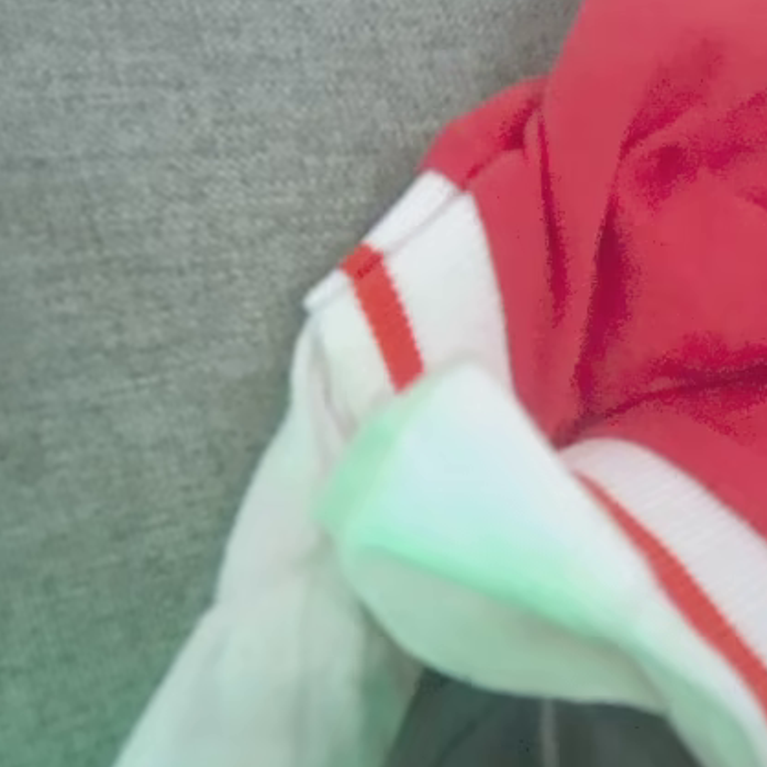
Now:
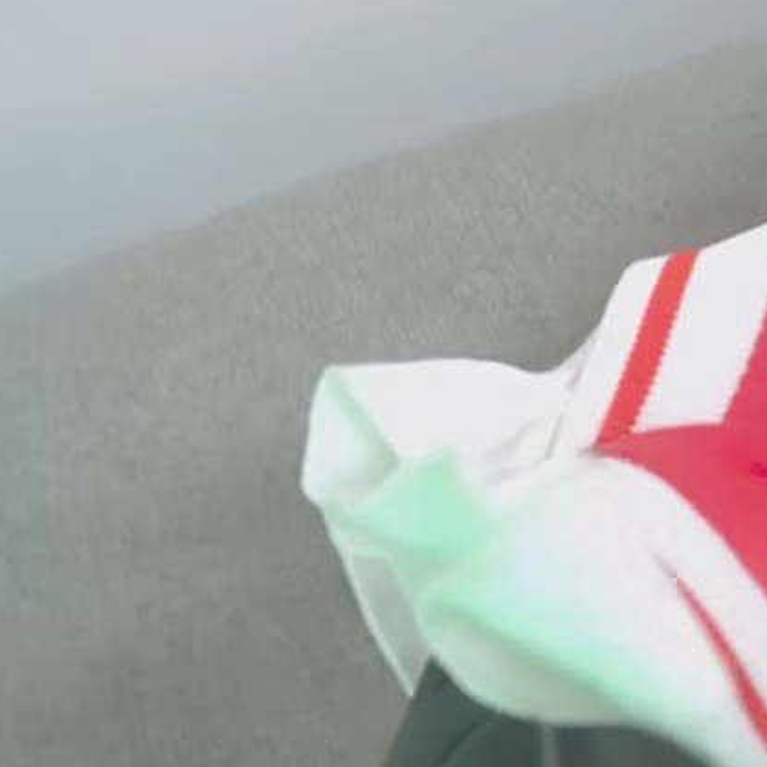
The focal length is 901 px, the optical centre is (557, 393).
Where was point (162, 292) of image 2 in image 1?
out of view
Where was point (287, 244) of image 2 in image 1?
out of view
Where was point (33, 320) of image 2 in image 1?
out of view
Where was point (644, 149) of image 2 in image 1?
out of view
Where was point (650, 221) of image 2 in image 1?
out of view
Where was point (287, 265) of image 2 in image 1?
out of view
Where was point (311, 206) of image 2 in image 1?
out of view
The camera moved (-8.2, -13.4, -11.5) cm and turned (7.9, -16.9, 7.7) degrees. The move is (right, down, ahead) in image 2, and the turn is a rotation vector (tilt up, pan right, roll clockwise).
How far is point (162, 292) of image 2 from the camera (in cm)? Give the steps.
In image 1: out of view, so can't triangulate
Estimated depth ≈ 31.2 cm
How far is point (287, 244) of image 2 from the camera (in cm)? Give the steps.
In image 1: out of view, so can't triangulate
Estimated depth ≈ 31.9 cm
